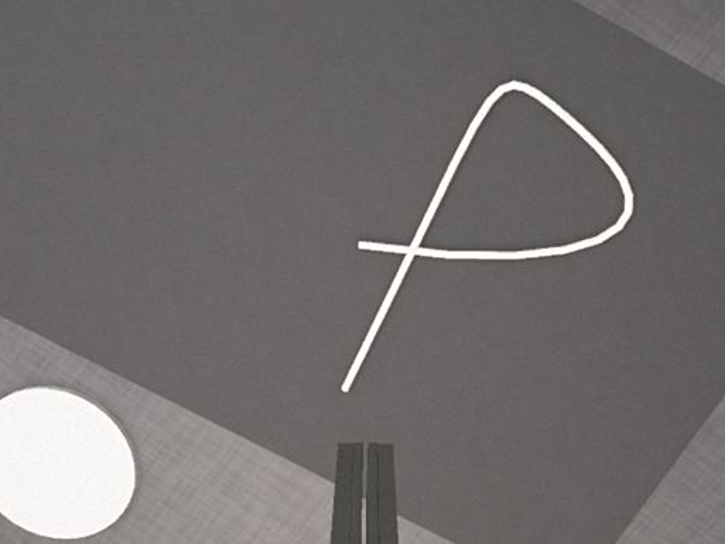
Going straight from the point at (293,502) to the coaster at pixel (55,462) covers 146 mm.
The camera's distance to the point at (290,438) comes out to 347 mm.
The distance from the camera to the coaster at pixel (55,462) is 357 mm.
